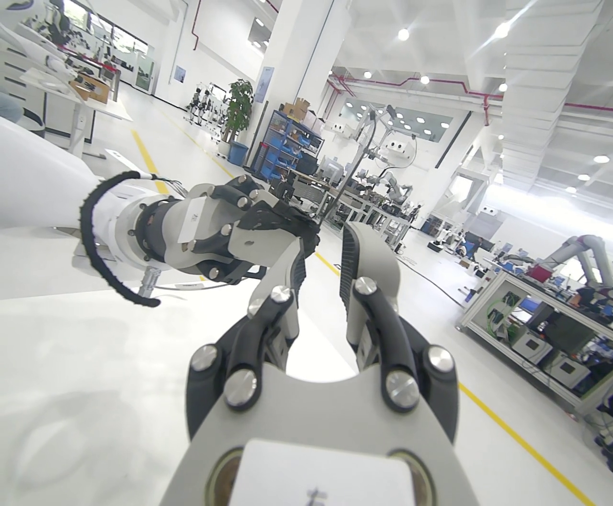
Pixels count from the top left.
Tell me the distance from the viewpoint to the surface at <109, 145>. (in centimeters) around 264.7 cm
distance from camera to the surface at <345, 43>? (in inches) around 218.7 in
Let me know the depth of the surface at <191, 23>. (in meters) around 5.886 m
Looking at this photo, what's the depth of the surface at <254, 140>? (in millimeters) around 4753 mm
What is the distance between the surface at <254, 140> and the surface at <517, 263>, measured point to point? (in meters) around 5.605 m
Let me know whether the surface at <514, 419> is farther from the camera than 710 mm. yep
